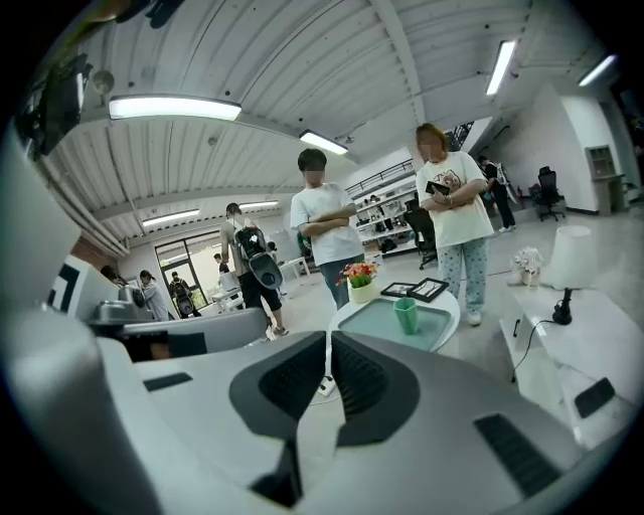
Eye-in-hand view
farther from camera: the spot at (187,273) than the spot at (263,217)? True or false? Answer: false
Give me the depth of the cup at (407,315). No need to be exact. Reply in plain English. Answer: The estimated depth of the cup at (407,315) from the camera is 36 cm.
For the spot at (350,120) and the spot at (386,253), whose distance to the camera is larger? Reply in plain English. Answer: Looking at the spot at (350,120) and the spot at (386,253), the one further back is the spot at (386,253).
what is distance of the spot at (309,178) to the camera
No need to be exact. Reply in plain English. Answer: The distance between the camera and the spot at (309,178) comes out to 101 cm.
is the spot at (196,190) more distant from the lens than the spot at (413,209)
True or false? Answer: true
Based on this photo, what's the distance between the cup at (407,315) and the spot at (350,120)? No need to be exact. Reply in plain English. Answer: Measured in 3D, the distance from the cup at (407,315) to the spot at (350,120) is 306 cm.
